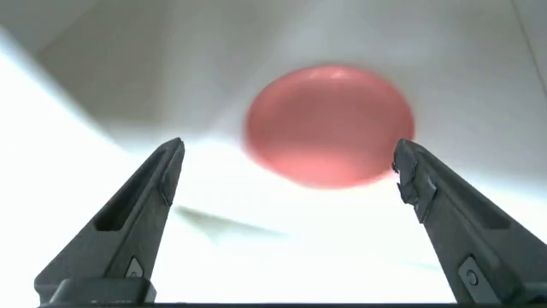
how much deeper in the frame is point (485,167) than point (464,236) Answer: About 0.144 meters
How far away from the viewer does point (364,113) sit? Answer: About 0.277 meters
Tell me the distance from the viewpoint to point (125,101). Answer: About 0.365 meters
